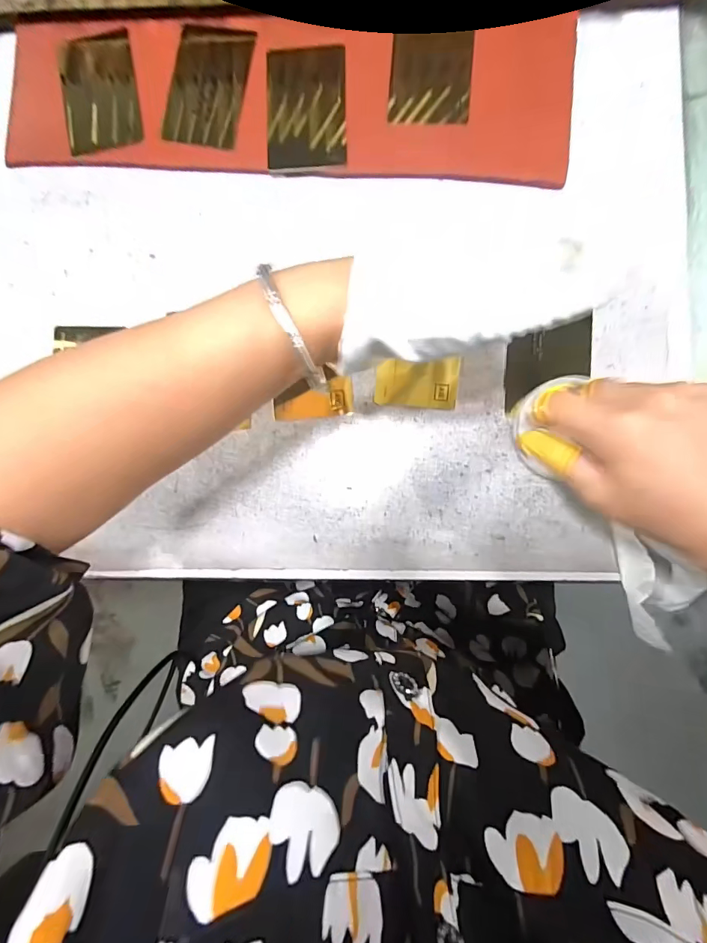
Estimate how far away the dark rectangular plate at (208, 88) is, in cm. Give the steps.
Endpoints: (219, 28), (195, 145)
Physical span ≈ 8.1 cm
Span in pixels = √((219 - 195)² + (145 - 28)²) = 119 px
Focal length ≈ 440 px
Depth = focal length · physical span / span in pixels = 440 · 8.1 / 119 = 29.9 cm
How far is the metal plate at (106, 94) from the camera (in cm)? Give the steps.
Endpoints: (90, 36), (108, 150)
Physical span ≈ 7.9 cm
Span in pixels = √((108 - 90)² + (150 - 36)²) = 115 px
Depth = focal length · physical span / span in pixels = 440 · 7.9 / 115 = 30.2 cm
